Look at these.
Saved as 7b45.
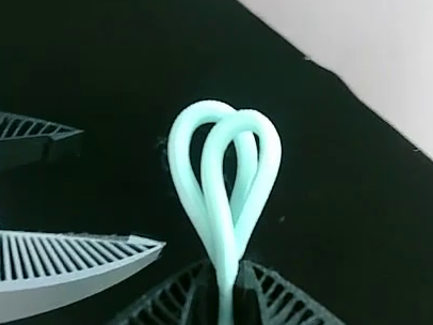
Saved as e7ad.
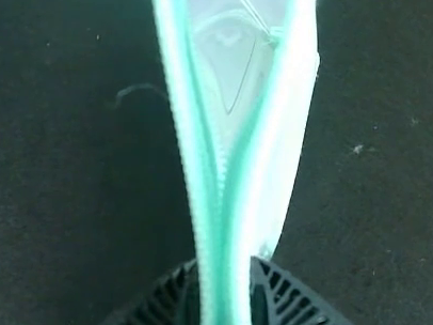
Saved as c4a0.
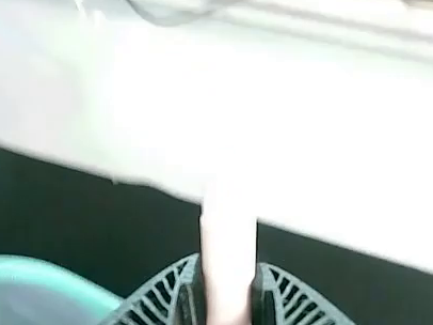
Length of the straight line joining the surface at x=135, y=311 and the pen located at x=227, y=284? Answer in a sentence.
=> The straight-line distance between the surface at x=135, y=311 and the pen located at x=227, y=284 is 27 millimeters.
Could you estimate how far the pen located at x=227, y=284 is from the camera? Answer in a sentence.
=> The distance between the lens and the pen located at x=227, y=284 is 126 millimeters.
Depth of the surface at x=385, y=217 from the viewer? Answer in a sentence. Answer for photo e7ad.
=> The image puts the surface at x=385, y=217 at a depth of 254 millimeters.
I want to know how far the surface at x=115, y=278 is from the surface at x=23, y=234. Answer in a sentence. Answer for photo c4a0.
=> The vector from the surface at x=115, y=278 to the surface at x=23, y=234 has a length of 123 millimeters.
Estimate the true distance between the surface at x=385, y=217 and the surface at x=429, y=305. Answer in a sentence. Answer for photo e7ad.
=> A string stretched from the surface at x=385, y=217 to the surface at x=429, y=305 would measure 51 millimeters.
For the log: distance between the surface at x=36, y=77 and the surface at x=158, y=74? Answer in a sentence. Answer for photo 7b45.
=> A straight line from the surface at x=36, y=77 to the surface at x=158, y=74 would be 141 millimeters long.
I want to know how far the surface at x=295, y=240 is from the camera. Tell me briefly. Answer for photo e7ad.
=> The surface at x=295, y=240 sits 246 millimeters from the camera.
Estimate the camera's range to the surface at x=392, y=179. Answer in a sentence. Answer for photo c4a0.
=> The distance between the camera and the surface at x=392, y=179 comes out to 429 millimeters.
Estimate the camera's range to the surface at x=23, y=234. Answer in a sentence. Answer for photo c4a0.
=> The range from the camera to the surface at x=23, y=234 is 540 millimeters.
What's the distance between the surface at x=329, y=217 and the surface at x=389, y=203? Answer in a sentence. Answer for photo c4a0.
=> The distance separating the surface at x=329, y=217 and the surface at x=389, y=203 is roughly 69 millimeters.
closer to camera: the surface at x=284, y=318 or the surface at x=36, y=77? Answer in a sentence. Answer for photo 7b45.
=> Between the surface at x=284, y=318 and the surface at x=36, y=77, the lens is nearest to the surface at x=284, y=318.
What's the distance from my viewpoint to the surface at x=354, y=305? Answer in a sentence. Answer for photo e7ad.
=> From the lens, the surface at x=354, y=305 is about 244 millimeters away.
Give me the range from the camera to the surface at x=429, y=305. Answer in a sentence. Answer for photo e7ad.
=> From the look of it, the surface at x=429, y=305 is 248 millimeters from the camera.
